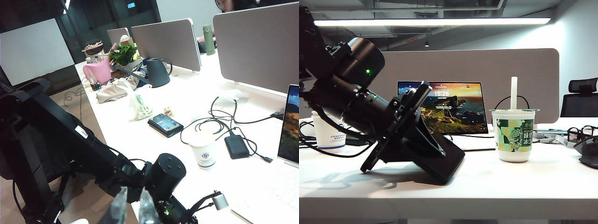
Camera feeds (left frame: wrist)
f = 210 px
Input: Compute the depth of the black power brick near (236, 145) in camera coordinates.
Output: 642 millimeters
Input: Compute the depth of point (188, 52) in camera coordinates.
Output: 1371 millimeters
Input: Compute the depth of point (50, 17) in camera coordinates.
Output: 4070 millimeters
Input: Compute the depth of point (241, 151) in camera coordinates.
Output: 615 millimeters
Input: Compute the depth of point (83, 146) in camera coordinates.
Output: 415 millimeters
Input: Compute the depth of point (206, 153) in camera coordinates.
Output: 585 millimeters
